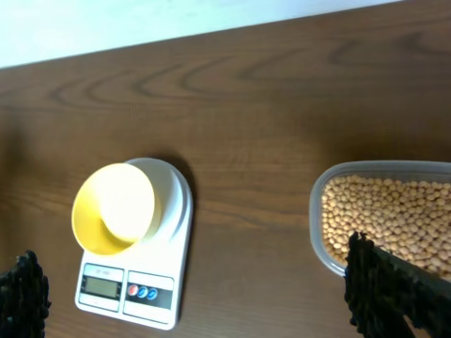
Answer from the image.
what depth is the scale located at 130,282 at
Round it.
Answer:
The scale located at 130,282 sits about 16 inches away.
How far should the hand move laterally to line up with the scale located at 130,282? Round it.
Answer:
For the scale located at 130,282: 3 inches left.
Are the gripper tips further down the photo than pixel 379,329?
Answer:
No.
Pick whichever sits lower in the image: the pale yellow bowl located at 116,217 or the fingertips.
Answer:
The fingertips are lower in the image.
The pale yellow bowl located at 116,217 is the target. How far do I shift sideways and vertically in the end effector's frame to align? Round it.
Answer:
You'd move 4 inches left and 7 inches down.
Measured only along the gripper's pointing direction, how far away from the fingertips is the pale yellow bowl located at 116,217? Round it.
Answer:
Around 11 inches forward.
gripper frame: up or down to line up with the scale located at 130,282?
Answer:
Shift down.
